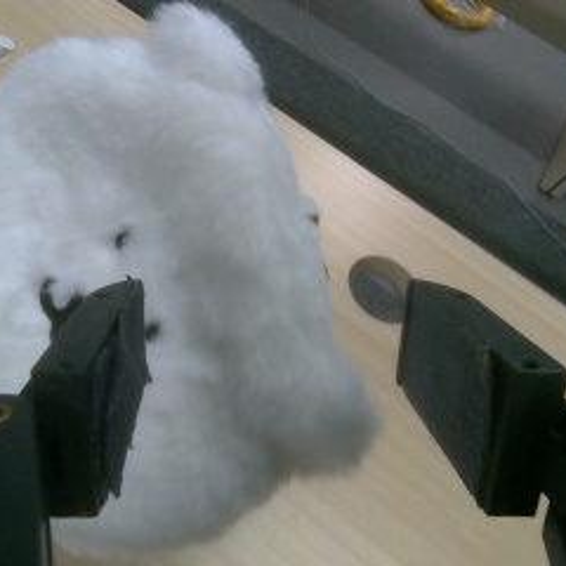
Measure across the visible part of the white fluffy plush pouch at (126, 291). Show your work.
Actual size ≈ 14.2 cm
Edges: (47, 47), (206, 535)
Apparent size = √((206 - 47)² + (535 - 47)²) = 513 px
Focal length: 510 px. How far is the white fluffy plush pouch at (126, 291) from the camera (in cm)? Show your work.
Depth = focal length × actual size / apparent size = 510 × 14.2 / 513 = 14.1 cm
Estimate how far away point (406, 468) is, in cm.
27.1
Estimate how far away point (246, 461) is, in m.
0.123
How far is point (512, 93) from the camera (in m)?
1.644
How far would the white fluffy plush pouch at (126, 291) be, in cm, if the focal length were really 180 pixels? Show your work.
Depth = focal length × actual size / apparent size = 180 × 14.2 / 513 = 5.0 cm
